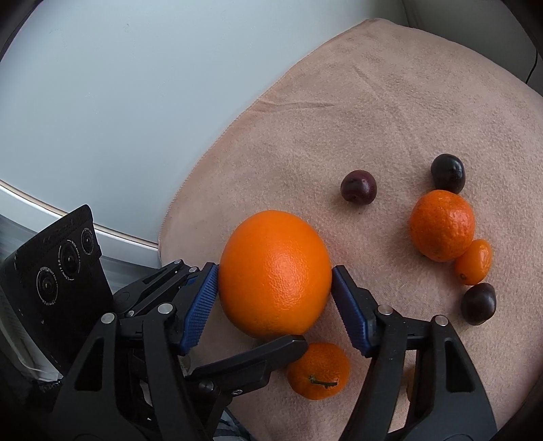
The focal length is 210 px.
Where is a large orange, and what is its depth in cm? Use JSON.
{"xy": [275, 271], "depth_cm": 9.0}
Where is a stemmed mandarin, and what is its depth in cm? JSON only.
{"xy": [317, 369], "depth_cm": 8.4}
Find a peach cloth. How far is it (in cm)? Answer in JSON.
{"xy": [373, 101], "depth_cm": 14.8}
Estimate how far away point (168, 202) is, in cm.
24.3
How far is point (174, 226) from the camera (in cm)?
23.3
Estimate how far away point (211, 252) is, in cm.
18.5
